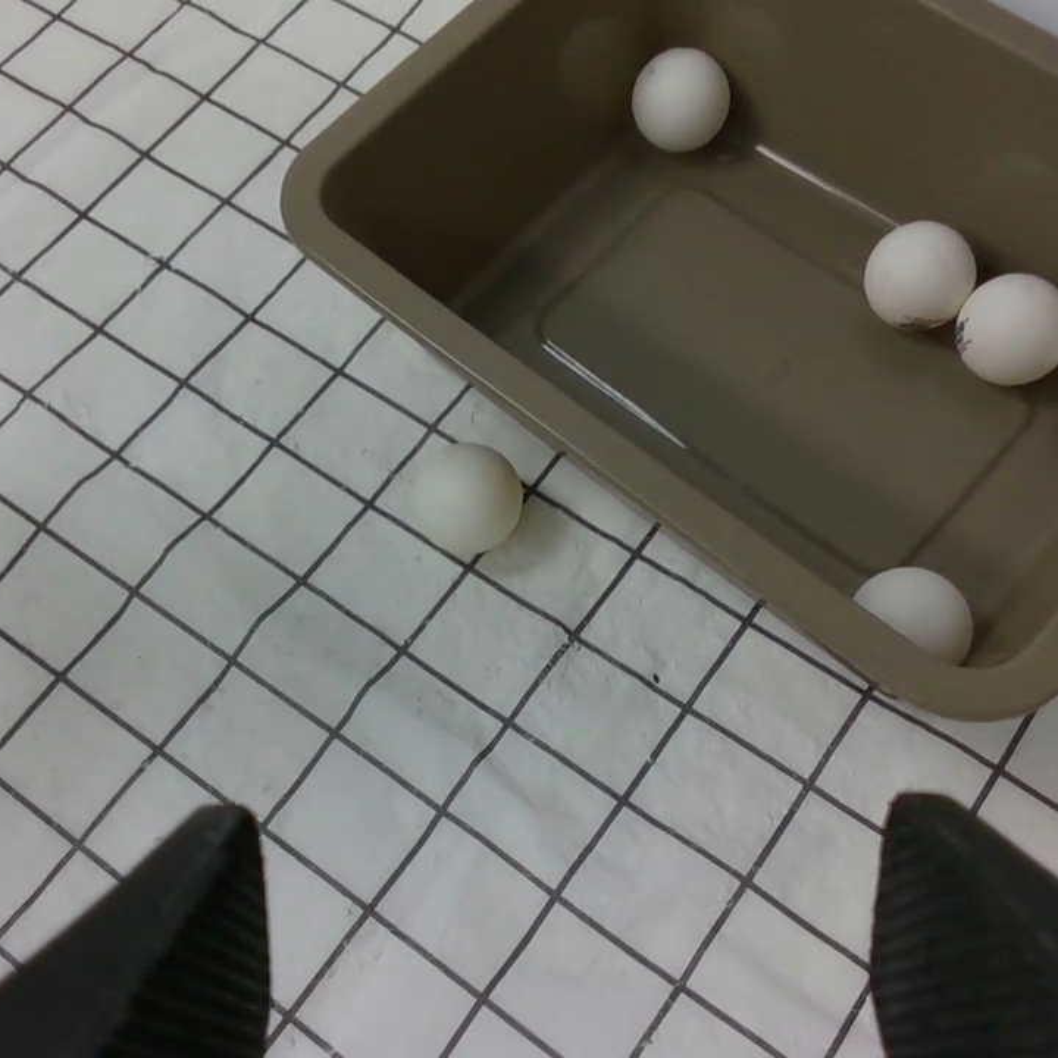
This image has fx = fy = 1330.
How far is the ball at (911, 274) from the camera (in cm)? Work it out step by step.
Real size ~ 4.0 cm
Opposite edges: (864, 274), (976, 274)
Size in pixels = 976 - 864 = 112 px
Distance from the camera = focal length * real size / size in pixels = 1330 * 4.0 / 112 = 47.5 cm
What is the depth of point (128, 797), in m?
0.457
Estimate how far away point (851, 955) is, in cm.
42.0
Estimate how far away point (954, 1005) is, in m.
0.100
